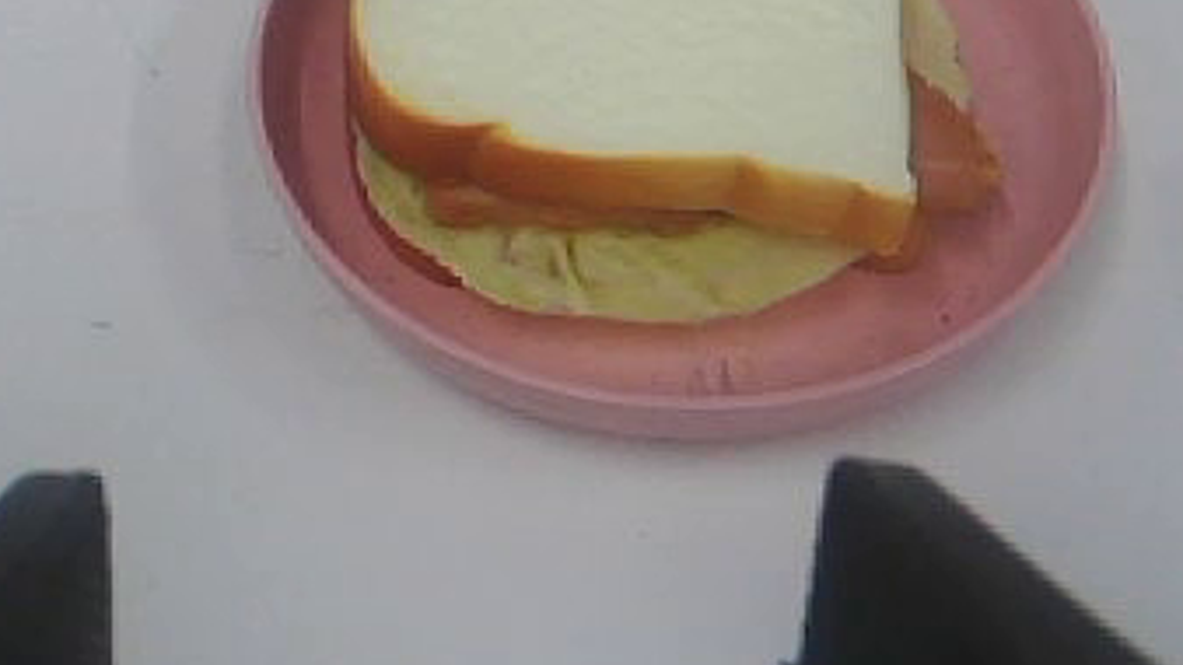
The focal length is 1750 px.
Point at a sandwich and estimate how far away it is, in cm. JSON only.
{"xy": [659, 85], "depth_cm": 39.6}
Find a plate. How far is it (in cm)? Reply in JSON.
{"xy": [862, 337], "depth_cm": 40.7}
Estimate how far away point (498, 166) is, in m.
0.40
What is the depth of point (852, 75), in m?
0.40
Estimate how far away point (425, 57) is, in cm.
40.1
